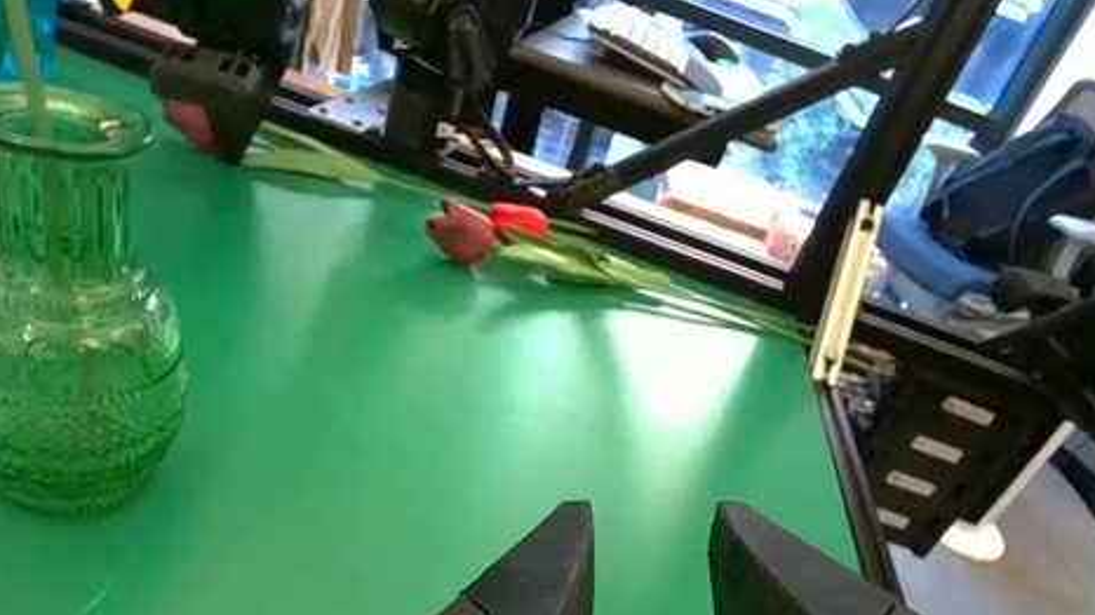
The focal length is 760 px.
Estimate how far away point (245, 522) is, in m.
0.29
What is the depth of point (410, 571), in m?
0.30
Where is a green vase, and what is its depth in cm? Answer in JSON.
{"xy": [57, 329], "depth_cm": 23.0}
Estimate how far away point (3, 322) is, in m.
0.23
